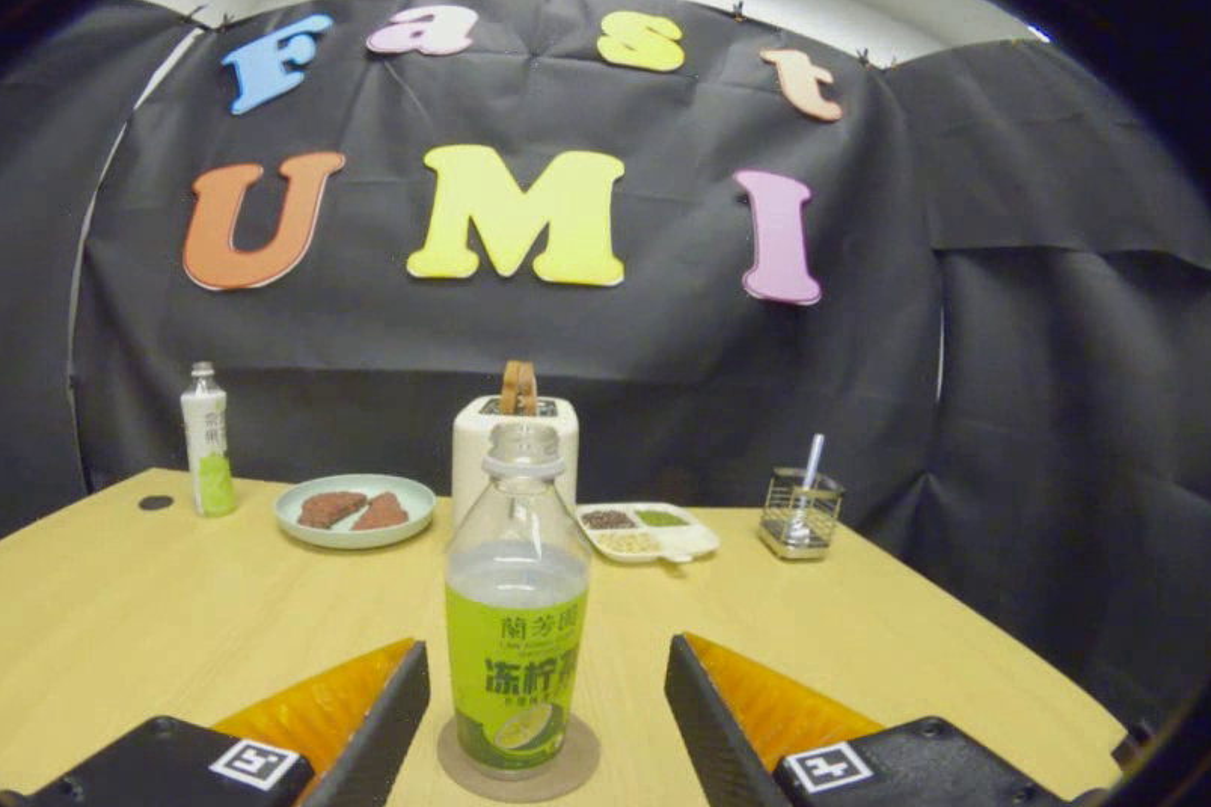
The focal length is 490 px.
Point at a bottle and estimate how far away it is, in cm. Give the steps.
Position in the image: (519, 548)
Endpoints: (447, 595), (585, 603)
Apparent size = √((585 − 447)² + (603 − 595)²) = 138 px
True size ≈ 5.3 cm
Depth = focal length × true size / apparent size = 490 × 5.3 / 138 = 18.8 cm
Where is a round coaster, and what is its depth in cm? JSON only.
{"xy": [560, 779], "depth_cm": 19.7}
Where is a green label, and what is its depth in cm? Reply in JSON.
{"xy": [511, 643], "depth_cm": 17.1}
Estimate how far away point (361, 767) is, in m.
0.08
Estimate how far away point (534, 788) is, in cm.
18.8
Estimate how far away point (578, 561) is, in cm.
18.4
